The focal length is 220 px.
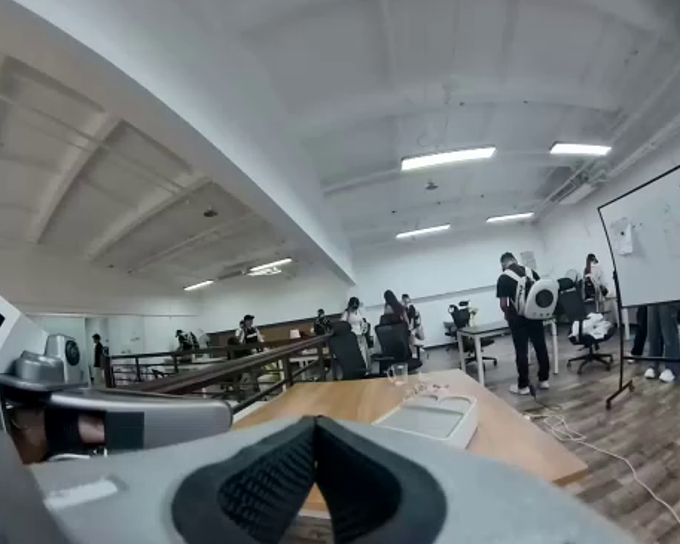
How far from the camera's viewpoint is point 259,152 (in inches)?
71.89

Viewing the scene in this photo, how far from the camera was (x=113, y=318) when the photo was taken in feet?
13.65

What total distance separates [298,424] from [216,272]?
22.163 ft

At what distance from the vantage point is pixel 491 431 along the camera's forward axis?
0.48m

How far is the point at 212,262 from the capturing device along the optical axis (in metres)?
5.71

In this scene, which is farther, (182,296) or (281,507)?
(182,296)

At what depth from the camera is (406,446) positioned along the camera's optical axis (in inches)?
2.69

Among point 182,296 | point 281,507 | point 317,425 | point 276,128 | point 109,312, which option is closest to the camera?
point 281,507

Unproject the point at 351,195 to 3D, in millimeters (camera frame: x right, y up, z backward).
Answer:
(253, 1546, -4531)

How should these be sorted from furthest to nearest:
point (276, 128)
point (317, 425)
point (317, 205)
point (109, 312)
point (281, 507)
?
point (109, 312) → point (317, 205) → point (276, 128) → point (317, 425) → point (281, 507)

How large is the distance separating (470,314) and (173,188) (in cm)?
547.7

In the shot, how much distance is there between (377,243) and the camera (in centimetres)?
642.2

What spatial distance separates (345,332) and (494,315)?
472.9 cm

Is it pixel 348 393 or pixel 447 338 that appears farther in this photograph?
pixel 447 338

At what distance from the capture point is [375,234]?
20.033 ft

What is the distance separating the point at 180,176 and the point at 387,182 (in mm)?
3576

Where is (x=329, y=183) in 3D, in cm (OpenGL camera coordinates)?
(-17.0, 163.6, -409.7)

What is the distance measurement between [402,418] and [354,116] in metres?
3.31

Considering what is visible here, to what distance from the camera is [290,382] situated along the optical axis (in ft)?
4.81

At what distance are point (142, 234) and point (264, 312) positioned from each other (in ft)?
11.69

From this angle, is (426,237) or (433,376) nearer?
(433,376)

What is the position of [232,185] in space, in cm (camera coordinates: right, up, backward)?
(-79.8, 68.9, -158.1)

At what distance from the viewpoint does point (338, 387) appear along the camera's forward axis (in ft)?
3.81
